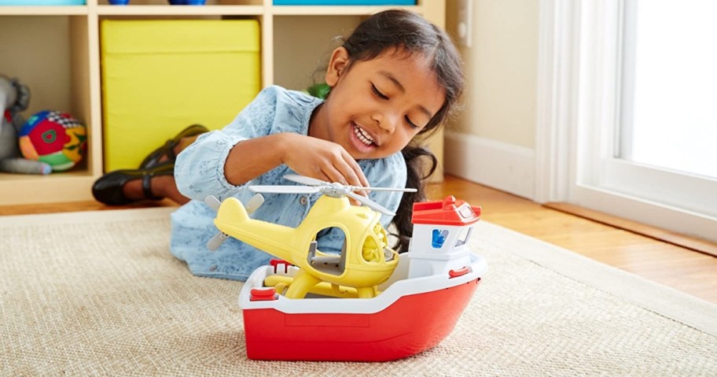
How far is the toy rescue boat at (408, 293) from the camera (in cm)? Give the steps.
Edges: (246, 356), (483, 260)
Real size ≈ 33.3 cm
Size in the image = sqrt((483 - 246)^2 + (356 - 260)^2) = 256 px
Focal length ≈ 1450 px
Distance from the camera = focal length * real size / size in the image = 1450 * 33.3 / 256 = 188.6 cm
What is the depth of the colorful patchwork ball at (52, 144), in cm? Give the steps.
Edges: (18, 140), (87, 140)
Real size ≈ 14.5 cm
Size in the image = 87 - 18 = 69 px
Distance from the camera = focal length * real size / size in the image = 1450 * 14.5 / 69 = 304.7 cm
